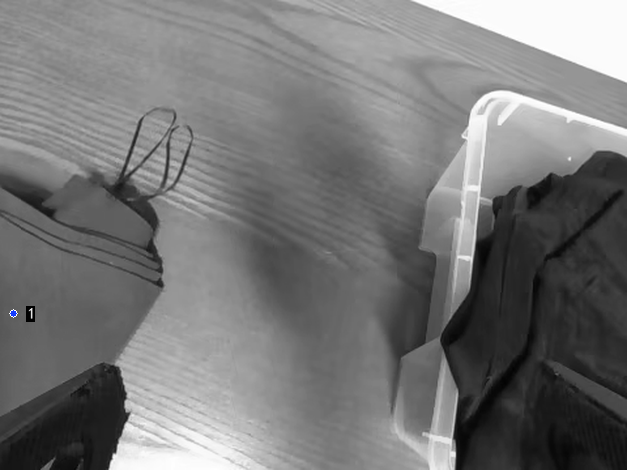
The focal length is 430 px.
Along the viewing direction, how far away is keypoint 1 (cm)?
32.2

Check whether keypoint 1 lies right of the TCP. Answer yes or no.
no

